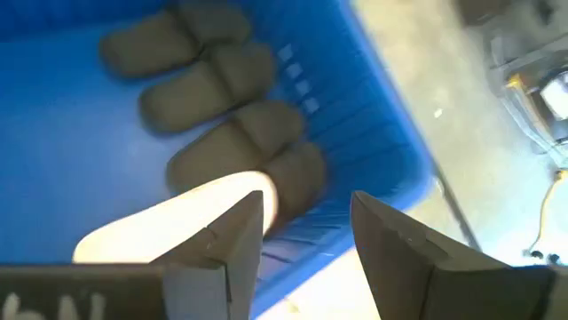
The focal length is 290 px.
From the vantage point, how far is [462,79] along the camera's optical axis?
205.0cm

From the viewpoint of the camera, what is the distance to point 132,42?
38.9 cm

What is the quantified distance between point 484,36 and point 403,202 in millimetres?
2653

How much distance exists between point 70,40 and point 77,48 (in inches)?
0.54

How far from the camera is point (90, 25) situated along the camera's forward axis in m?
0.402

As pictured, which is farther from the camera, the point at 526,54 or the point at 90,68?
the point at 526,54

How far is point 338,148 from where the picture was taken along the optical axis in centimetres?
44.7

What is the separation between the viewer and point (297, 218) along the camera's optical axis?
0.413 metres

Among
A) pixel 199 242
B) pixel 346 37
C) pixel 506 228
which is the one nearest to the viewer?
pixel 199 242

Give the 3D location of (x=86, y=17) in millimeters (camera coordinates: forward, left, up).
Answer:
(393, 272, 195)

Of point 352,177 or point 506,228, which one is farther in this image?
point 506,228

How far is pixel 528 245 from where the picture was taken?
196.1 cm

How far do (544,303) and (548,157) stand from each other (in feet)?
9.983

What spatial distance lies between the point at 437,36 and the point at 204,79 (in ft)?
7.104

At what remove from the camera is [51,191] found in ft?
1.144

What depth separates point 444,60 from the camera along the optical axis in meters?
2.015

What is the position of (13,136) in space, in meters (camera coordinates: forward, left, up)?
(0.346, 0.328, 0.027)

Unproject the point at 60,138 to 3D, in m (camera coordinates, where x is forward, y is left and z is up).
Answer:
(0.364, 0.285, 0.026)

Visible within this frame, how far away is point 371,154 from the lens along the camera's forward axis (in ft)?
1.296

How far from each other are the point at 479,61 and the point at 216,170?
8.198ft

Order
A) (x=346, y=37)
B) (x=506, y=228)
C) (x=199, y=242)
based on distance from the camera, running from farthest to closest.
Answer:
(x=506, y=228), (x=346, y=37), (x=199, y=242)

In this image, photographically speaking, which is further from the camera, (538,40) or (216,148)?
(538,40)

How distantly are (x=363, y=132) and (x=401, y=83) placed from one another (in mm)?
1607
